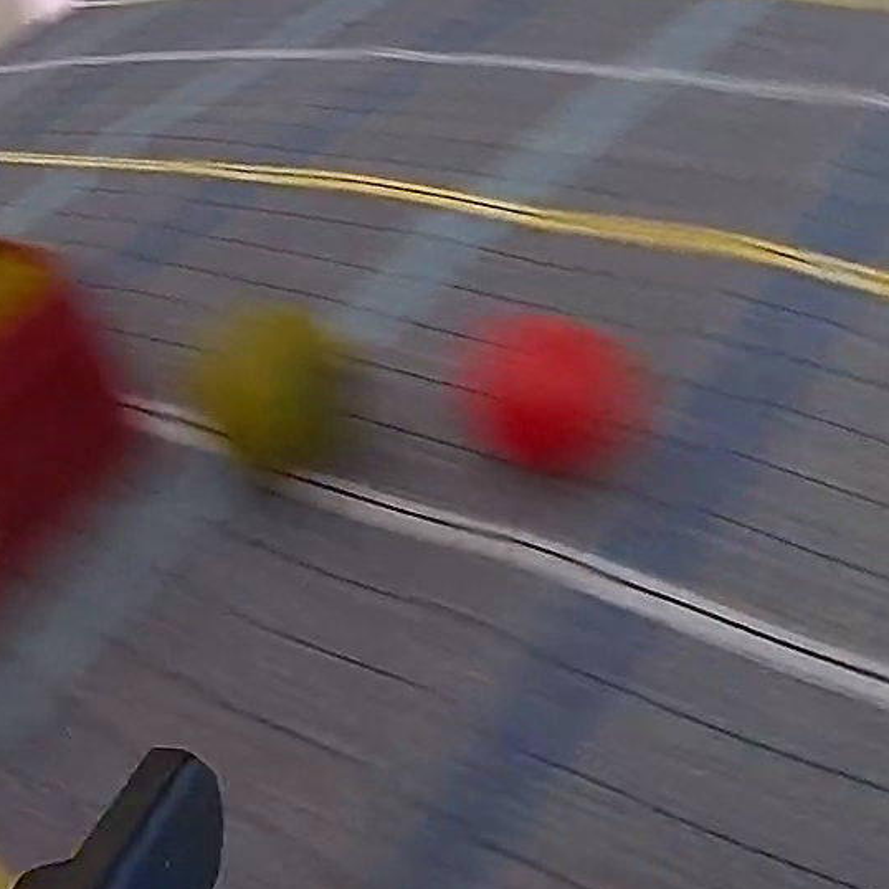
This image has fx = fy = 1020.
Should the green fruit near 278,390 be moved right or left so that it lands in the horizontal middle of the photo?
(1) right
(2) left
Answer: 1
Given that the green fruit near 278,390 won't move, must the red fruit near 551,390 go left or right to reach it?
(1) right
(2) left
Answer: 2
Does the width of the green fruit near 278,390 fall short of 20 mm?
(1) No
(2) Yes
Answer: 1
